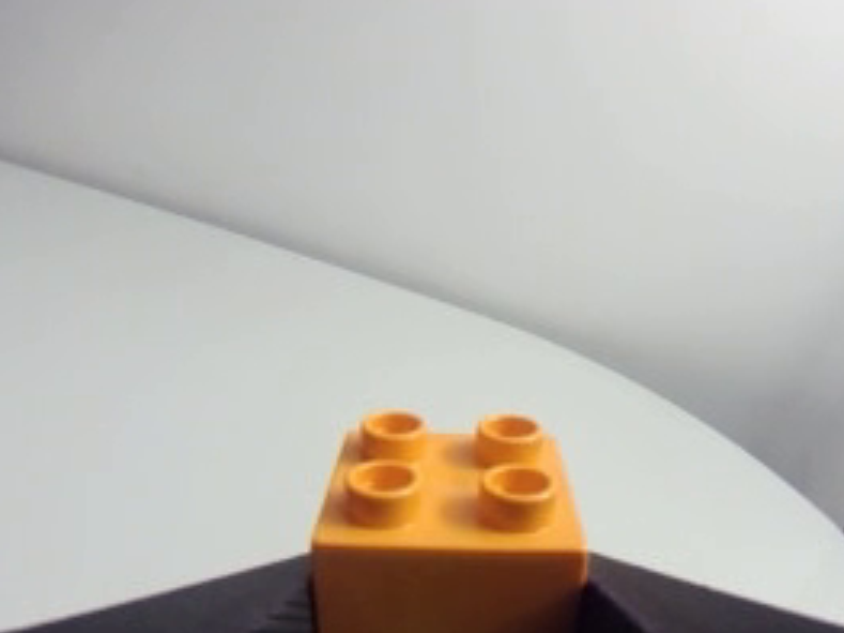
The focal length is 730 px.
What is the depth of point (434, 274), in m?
0.81
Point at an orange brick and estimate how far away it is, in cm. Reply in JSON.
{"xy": [444, 531], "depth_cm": 8.6}
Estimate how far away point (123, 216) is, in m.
0.71
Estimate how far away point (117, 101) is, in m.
0.72
